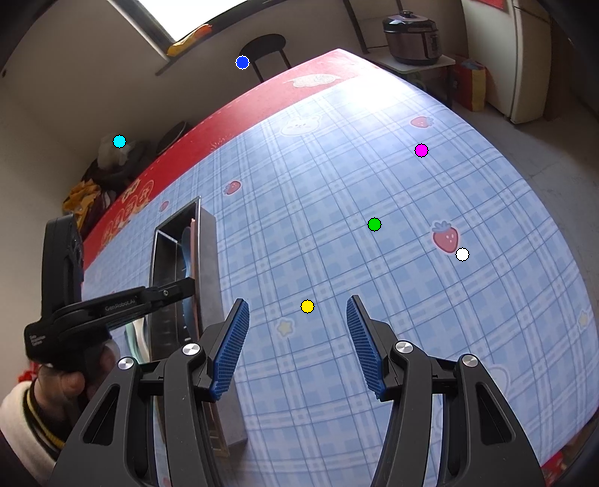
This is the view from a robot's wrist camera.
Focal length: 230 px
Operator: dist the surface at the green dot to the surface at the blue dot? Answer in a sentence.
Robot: That's roughly 1.15 m.
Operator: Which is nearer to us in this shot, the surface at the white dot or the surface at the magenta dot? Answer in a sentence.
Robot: That would be the surface at the white dot.
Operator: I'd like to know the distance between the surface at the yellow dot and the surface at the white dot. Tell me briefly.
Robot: 0.14 m or so.
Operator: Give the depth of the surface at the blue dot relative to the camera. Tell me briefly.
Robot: Maybe 0.84 m.
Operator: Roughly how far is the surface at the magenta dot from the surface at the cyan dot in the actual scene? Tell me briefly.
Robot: About 1.35 m.
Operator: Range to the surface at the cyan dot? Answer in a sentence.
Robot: Its depth is about 0.87 m.
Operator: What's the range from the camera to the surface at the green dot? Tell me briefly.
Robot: 0.20 m.
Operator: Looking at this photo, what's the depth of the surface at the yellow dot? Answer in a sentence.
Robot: Its depth is about 0.20 m.
